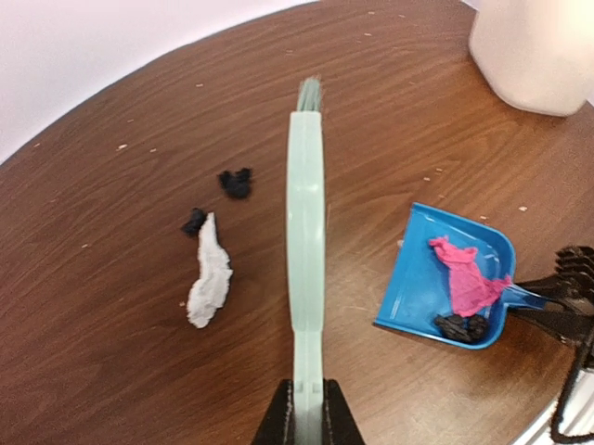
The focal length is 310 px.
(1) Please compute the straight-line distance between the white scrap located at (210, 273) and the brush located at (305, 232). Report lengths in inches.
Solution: 8.4 inches
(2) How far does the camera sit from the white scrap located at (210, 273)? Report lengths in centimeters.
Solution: 27.2 centimeters
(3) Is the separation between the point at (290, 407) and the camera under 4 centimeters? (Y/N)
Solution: N
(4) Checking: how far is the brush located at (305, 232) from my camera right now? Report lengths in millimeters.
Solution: 81 millimeters
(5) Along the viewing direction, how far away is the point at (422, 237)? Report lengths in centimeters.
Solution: 29.0 centimeters
